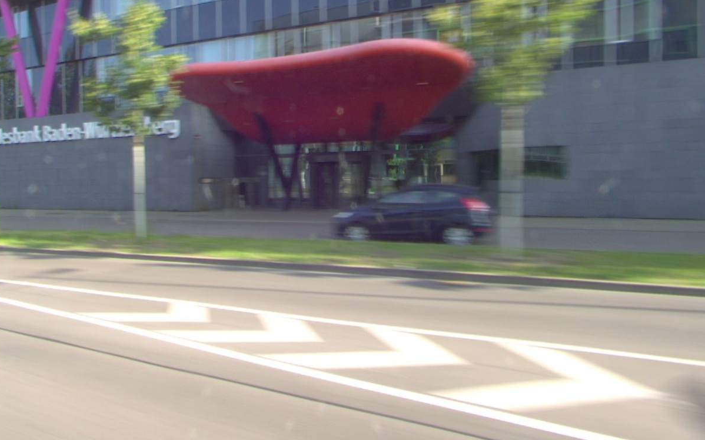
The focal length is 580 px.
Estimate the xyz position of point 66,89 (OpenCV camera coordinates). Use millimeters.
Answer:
(-16128, -7012, 30747)

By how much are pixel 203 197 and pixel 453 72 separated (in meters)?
13.9

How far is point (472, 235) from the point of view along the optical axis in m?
13.8

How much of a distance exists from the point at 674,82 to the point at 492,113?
5.81 metres

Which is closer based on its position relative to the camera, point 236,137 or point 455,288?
point 455,288

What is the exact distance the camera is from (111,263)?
10828 millimetres

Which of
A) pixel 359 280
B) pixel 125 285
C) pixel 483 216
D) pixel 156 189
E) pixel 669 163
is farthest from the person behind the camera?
pixel 156 189

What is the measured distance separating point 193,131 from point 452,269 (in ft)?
63.1

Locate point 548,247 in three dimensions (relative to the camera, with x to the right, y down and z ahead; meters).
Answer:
(4.10, 0.54, 12.77)

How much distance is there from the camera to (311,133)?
2428cm

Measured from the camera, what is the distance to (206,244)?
534 inches

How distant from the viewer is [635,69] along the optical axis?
19.6 metres

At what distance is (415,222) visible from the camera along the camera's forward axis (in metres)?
14.0

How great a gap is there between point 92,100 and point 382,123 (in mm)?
11585

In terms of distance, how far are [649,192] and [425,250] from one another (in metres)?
10.8

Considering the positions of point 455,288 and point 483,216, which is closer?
point 455,288

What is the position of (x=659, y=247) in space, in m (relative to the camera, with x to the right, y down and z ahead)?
(6.71, 0.57, 13.59)

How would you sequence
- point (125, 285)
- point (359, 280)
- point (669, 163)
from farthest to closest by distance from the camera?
1. point (669, 163)
2. point (359, 280)
3. point (125, 285)

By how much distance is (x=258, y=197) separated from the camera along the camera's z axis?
105 ft

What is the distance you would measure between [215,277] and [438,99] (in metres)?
13.5

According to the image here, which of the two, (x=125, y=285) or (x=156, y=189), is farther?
(x=156, y=189)

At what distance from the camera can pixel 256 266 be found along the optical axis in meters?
10.7

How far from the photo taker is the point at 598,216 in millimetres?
20343
